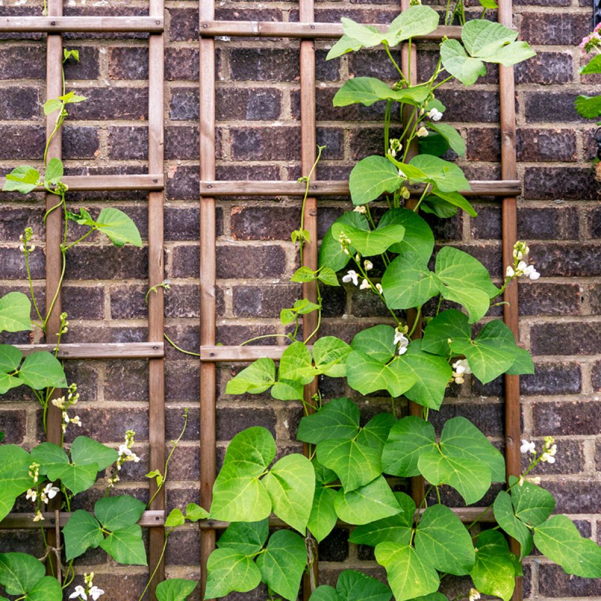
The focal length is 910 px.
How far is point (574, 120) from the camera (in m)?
1.814
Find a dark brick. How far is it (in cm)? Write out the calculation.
Position in the image: (266, 143)
Opposite edges: (231, 144), (300, 142)
Apparent size = √((300 - 231)² + (144 - 142)²) = 69 px
True size ≈ 13.3 cm
Depth = focal length · true size / apparent size = 910 · 13.3 / 69 = 175.4 cm
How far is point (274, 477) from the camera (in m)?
1.615
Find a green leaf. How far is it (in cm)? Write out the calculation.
Position in the image: (291, 490)
Opposite edges: (289, 455), (295, 529)
Apparent size = √((295 - 289)² + (529 - 455)²) = 74 px
True size ≈ 13.0 cm
Depth = focal length · true size / apparent size = 910 · 13.0 / 74 = 159.9 cm
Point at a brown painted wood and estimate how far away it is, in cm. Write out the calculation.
Position in the image: (340, 189)
Opposite edges: (200, 189), (520, 189)
Apparent size = 520 - 200 = 320 px
True size ≈ 61.3 cm
Depth = focal length · true size / apparent size = 910 · 61.3 / 320 = 174.3 cm
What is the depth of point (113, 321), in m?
1.758
